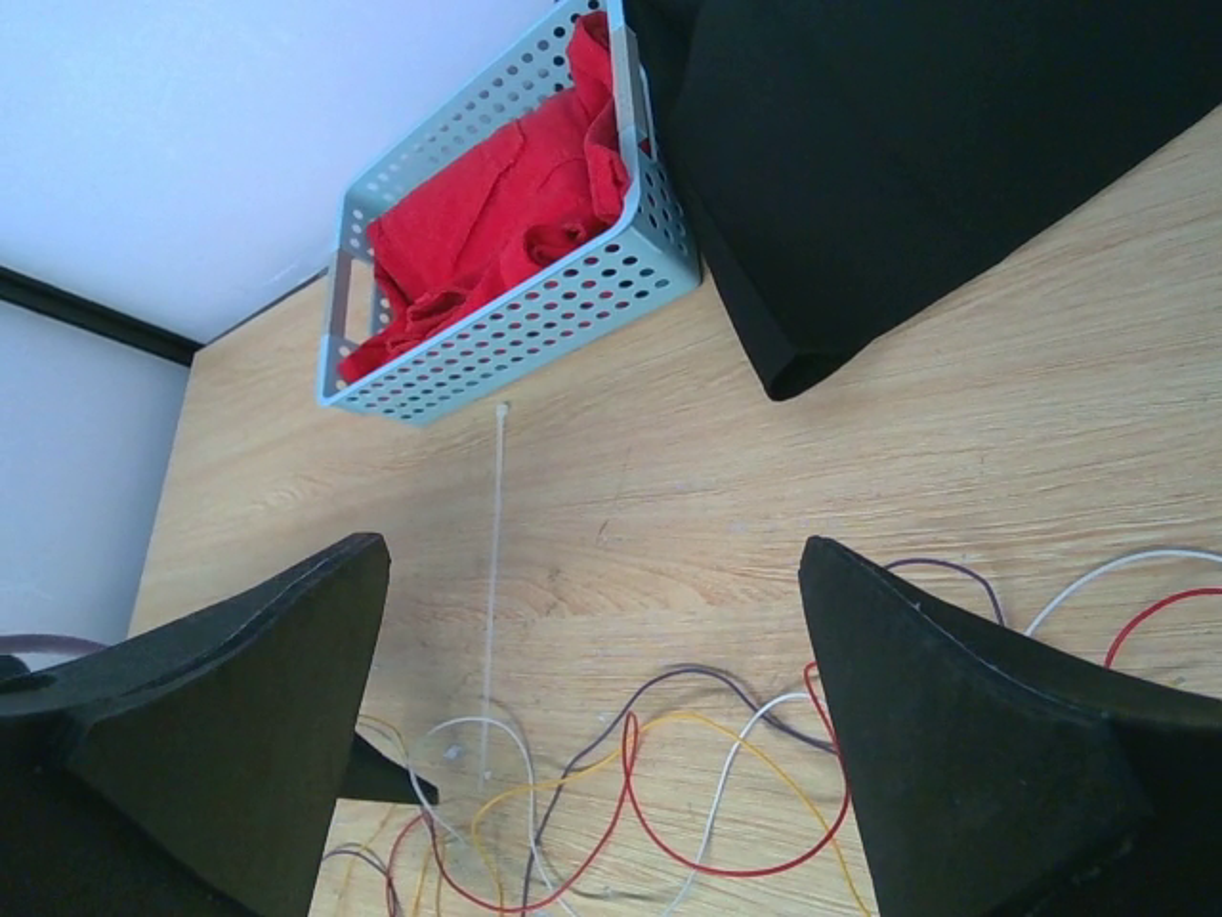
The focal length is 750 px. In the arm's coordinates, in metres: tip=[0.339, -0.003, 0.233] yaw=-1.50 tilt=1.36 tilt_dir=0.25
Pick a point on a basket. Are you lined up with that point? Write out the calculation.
Basket: at (638, 266)
Where the gripper would land if it went straight down: (958, 674)
Offset right in the picture ≈ -0.109 m
Offset up in the picture ≈ 0.224 m
Picture right, in the arm's axes = (cos(yaw), sin(yaw)) = (cos(-1.50), sin(-1.50)) = (0.071, -0.997)
Picture up, in the arm's axes = (-sin(yaw), cos(yaw)) = (0.997, 0.071)
Move = offset right * picture right + offset up * picture up = -0.109 * (0.071, -0.997) + 0.224 * (0.997, 0.071) = (0.216, 0.125) m
New position = tip + move = (0.339, -0.003) + (0.216, 0.125) = (0.555, 0.122) m
Length of the move = sqrt(0.216^2 + 0.125^2) = 0.250 m
Lined up (within 0.02 m)? 0.250 >= 0.02, so no
